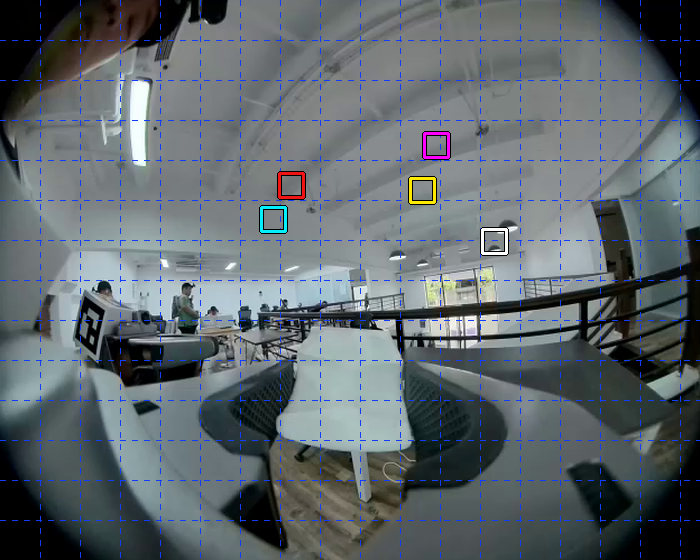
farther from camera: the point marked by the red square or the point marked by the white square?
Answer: The point marked by the white square.
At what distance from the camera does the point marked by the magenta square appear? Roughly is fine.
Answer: Approximately 2.6m.
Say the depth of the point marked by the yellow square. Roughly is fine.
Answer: Approximately 4.1m.
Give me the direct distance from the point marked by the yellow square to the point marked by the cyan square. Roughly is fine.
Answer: Approximately 3.9m.
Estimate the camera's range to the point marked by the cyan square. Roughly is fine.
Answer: Approximately 3.8m.
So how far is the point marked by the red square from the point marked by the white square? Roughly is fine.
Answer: Approximately 7.3m.
